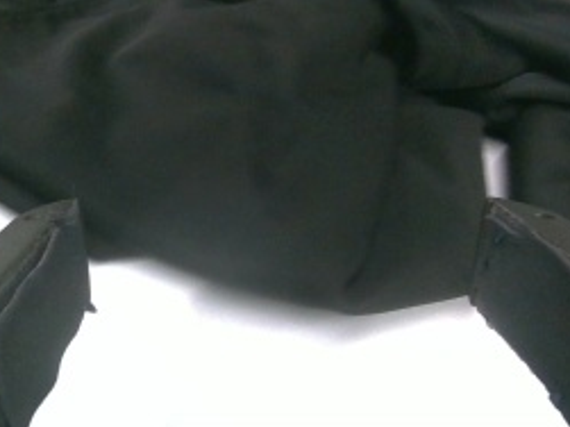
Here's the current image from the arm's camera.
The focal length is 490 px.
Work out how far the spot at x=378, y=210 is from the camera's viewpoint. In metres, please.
0.15
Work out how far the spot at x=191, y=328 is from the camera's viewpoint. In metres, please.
0.15
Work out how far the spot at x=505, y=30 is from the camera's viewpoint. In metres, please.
0.21
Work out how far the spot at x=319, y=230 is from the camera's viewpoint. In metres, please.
0.15
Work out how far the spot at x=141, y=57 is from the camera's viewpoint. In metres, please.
0.18
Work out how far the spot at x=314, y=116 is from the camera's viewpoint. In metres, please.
0.16
